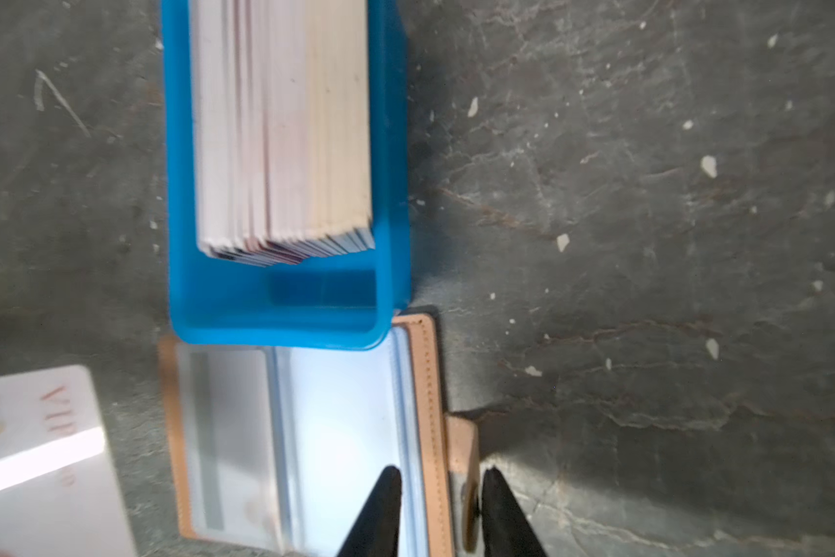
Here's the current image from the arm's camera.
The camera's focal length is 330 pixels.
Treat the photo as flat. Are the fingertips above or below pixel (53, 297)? Below.
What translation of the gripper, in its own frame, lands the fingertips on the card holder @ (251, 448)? 9.8 centimetres left, 5.0 centimetres down, 5.2 centimetres forward.
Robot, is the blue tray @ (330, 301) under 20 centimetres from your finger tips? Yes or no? Yes.
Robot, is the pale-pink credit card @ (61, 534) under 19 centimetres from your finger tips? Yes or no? Yes.
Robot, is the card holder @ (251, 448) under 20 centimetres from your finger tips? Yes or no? Yes.
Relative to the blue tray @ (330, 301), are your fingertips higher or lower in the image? Lower.
